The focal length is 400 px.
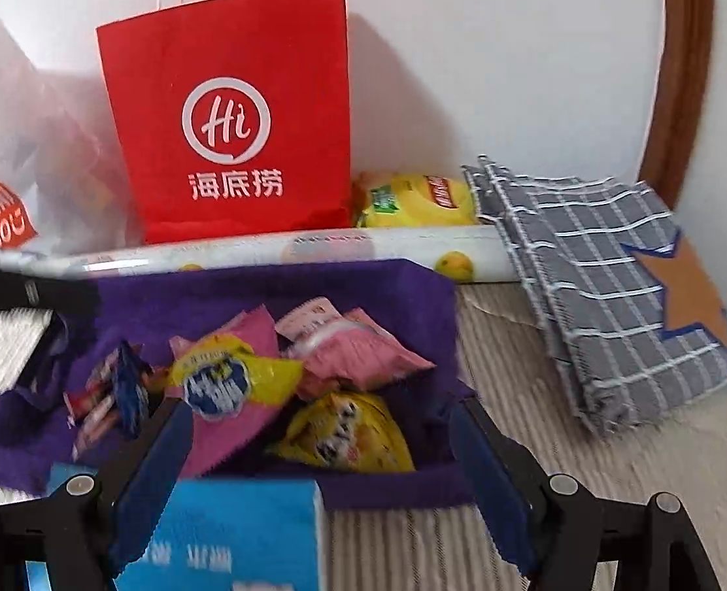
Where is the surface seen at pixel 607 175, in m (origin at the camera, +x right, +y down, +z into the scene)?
(0.370, -0.177, 0.503)

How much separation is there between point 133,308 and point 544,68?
1.770 ft

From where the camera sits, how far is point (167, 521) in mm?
148

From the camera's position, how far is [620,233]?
15.39 inches

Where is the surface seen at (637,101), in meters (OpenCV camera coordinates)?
(0.399, -0.273, 0.426)

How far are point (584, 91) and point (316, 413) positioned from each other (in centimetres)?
50.8

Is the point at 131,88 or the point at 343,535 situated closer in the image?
the point at 343,535

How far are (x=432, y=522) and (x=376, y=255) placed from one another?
0.756ft

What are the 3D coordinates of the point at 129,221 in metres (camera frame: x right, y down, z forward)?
(-0.270, -0.087, 0.406)

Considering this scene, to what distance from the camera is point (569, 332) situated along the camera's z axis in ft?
0.916

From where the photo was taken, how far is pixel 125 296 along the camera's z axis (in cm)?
33.6

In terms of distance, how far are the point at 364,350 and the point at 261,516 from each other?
0.402ft

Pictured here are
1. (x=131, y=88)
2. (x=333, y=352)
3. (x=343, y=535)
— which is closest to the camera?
(x=343, y=535)

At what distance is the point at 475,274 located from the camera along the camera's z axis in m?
0.380

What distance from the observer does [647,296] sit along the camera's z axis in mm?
335

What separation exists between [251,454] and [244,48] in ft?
1.029

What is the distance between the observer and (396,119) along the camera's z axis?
44.8 centimetres

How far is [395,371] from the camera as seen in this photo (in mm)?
255

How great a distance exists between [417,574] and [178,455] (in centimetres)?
17.1

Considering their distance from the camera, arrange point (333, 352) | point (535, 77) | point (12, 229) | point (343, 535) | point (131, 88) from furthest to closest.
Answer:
point (535, 77), point (12, 229), point (131, 88), point (333, 352), point (343, 535)

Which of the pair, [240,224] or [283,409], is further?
[240,224]

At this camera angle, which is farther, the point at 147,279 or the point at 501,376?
the point at 147,279

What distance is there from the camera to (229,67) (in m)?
0.290
